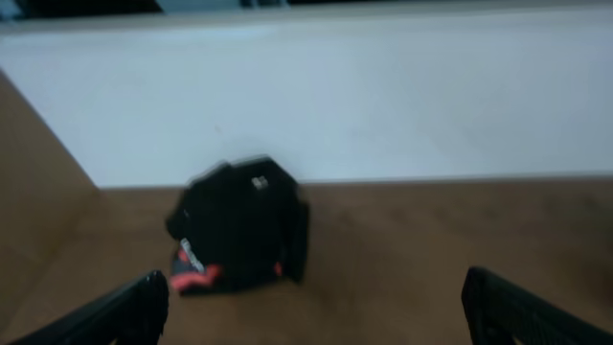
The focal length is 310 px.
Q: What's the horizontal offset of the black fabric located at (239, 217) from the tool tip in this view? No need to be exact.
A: left: 0.12 m
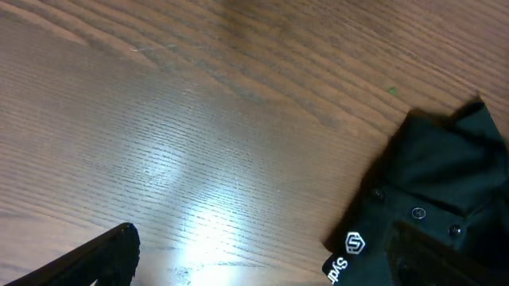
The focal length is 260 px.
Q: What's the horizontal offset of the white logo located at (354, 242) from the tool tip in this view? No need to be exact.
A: right: 0.10 m
